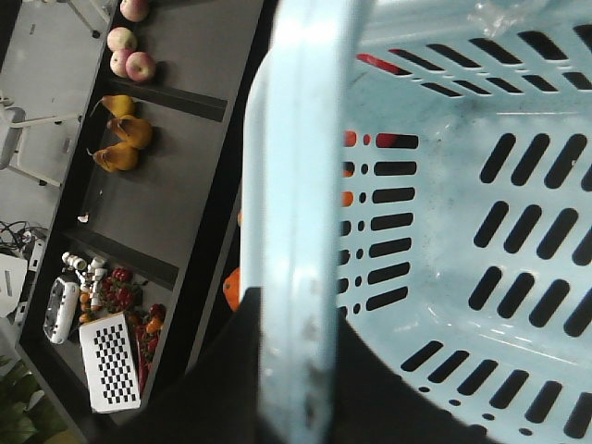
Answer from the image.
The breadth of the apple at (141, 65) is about 76 millimeters.
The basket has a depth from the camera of 298 millimeters.
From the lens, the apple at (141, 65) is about 1203 millimeters away.
